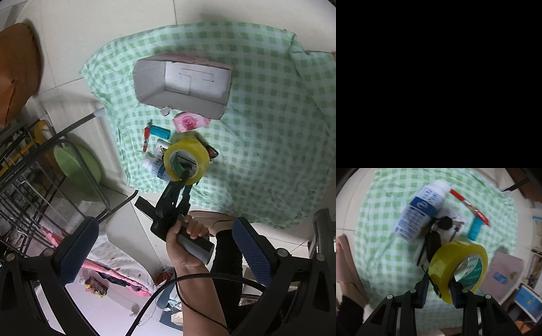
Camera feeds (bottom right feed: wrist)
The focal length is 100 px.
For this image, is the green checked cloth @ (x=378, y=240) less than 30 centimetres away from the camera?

Yep.

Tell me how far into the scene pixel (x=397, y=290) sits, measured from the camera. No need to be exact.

20 centimetres.

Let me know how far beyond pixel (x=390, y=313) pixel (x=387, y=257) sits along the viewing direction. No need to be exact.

13 centimetres.

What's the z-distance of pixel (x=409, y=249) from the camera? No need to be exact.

18 centimetres.

